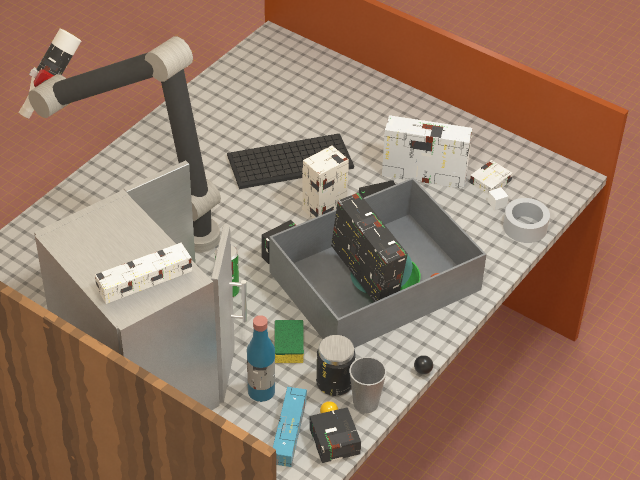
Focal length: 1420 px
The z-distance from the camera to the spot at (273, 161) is 362 centimetres.
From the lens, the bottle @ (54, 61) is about 348 centimetres away.
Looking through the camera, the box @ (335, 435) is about 298 centimetres away.
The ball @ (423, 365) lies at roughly 313 centimetres from the camera.
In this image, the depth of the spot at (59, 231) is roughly 290 centimetres.
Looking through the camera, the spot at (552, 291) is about 401 centimetres away.
